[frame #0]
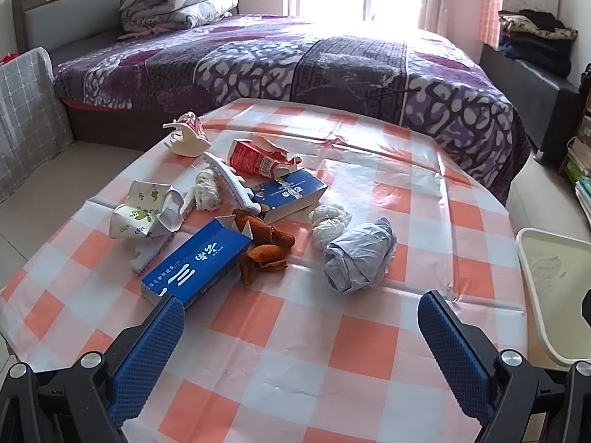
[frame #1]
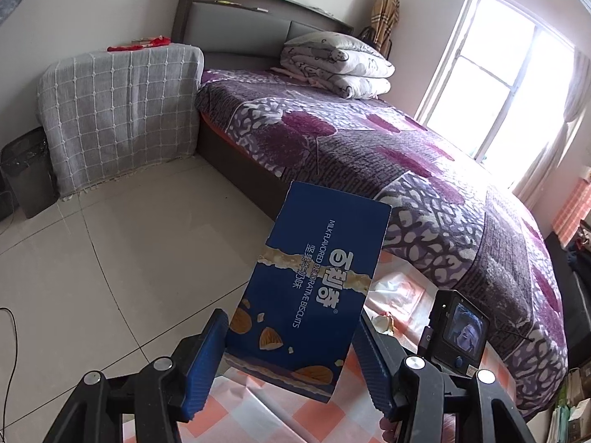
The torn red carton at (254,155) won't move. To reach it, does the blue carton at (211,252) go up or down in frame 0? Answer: Up
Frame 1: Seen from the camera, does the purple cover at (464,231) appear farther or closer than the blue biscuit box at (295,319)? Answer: Farther
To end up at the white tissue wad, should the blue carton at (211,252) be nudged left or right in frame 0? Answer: Right
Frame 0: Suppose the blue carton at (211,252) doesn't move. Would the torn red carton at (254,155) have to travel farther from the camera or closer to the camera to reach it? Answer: Closer
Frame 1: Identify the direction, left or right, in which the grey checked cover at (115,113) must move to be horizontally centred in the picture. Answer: Right
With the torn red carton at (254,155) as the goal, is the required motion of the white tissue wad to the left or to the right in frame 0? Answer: Left
